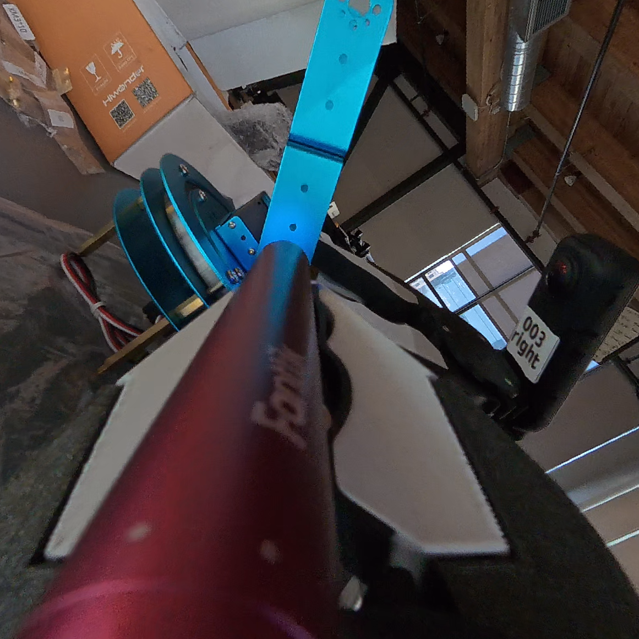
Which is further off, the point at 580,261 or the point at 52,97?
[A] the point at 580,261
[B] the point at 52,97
B
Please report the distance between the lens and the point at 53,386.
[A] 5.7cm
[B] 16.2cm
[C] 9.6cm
B
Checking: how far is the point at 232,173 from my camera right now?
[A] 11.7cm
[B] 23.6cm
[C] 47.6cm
C
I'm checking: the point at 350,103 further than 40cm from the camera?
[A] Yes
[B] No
B
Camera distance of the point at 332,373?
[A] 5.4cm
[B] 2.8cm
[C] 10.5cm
C
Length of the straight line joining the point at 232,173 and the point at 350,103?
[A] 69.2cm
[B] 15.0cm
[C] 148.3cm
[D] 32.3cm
D
